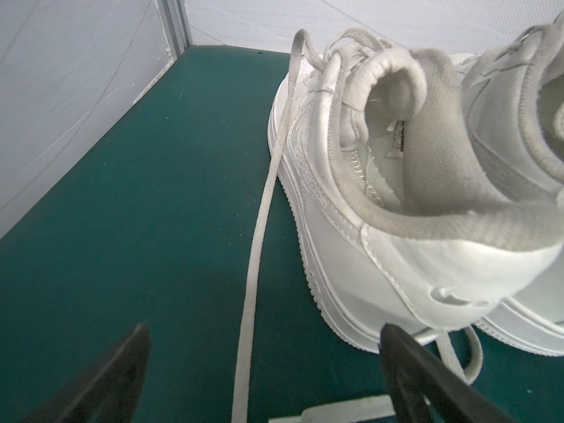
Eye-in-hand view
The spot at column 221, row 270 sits 0.172 m from the camera.
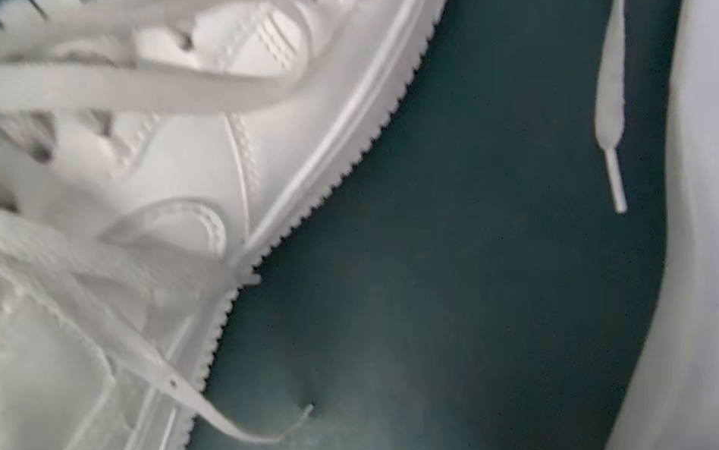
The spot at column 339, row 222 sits 0.192 m from the camera.
